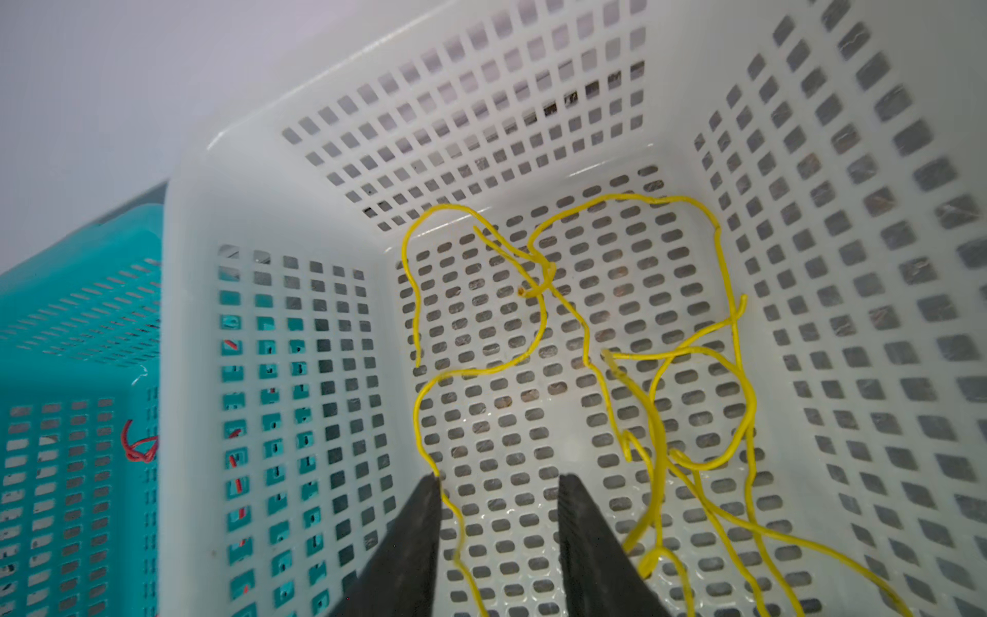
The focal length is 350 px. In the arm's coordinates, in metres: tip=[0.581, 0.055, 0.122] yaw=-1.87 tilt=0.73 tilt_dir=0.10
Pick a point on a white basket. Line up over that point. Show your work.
White basket: pixel (793, 112)
Spot straight below the gripper: (554, 434)
Offset right in the picture ≈ 0.093 m
Offset up in the picture ≈ 0.107 m
Picture right, in the arm's axes = (cos(yaw), sin(yaw)) = (cos(-1.87), sin(-1.87)) = (-0.295, -0.956)
Picture up, in the arm's axes = (-sin(yaw), cos(yaw)) = (0.956, -0.295)
Move = offset right × picture right + offset up × picture up = 0.093 × (-0.295, -0.956) + 0.107 × (0.956, -0.295) = (0.075, -0.120) m
New position = tip + move = (0.581, 0.055) + (0.075, -0.120) = (0.656, -0.065) m
Length of the move = √(0.075² + (-0.120)²) = 0.142 m
Lined up already (within 0.02 m)? 0.142 ≥ 0.02, so no
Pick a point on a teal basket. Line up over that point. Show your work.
Teal basket: pixel (108, 573)
Spot straight below the gripper: (554, 434)
Offset right in the picture ≈ -0.348 m
Offset up in the picture ≈ -0.111 m
Picture right, in the arm's axes = (cos(yaw), sin(yaw)) = (cos(-1.87), sin(-1.87)) = (-0.295, -0.956)
Picture up, in the arm's axes = (-sin(yaw), cos(yaw)) = (0.956, -0.295)
Move = offset right × picture right + offset up × picture up = -0.348 × (-0.295, -0.956) + (-0.111) × (0.956, -0.295) = (-0.003, 0.365) m
New position = tip + move = (0.581, 0.055) + (-0.003, 0.365) = (0.578, 0.420) m
Length of the move = √((-0.003)² + 0.365²) = 0.365 m
Lined up already (within 0.02 m)? 0.365 ≥ 0.02, so no
